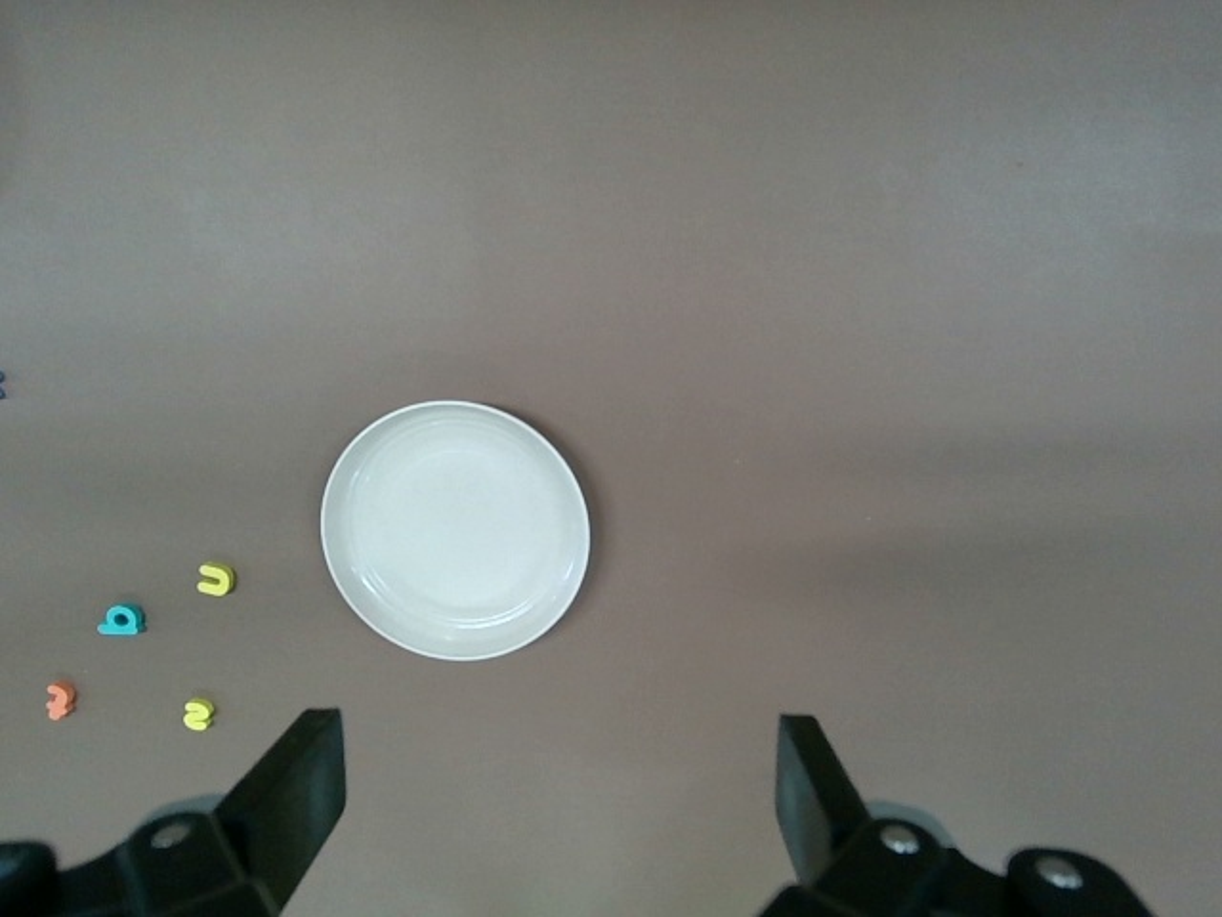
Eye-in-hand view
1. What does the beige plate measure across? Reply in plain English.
Edge to edge, the beige plate spans 7.8 inches.
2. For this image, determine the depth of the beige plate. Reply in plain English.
The z-distance from the camera to the beige plate is 22.1 inches.
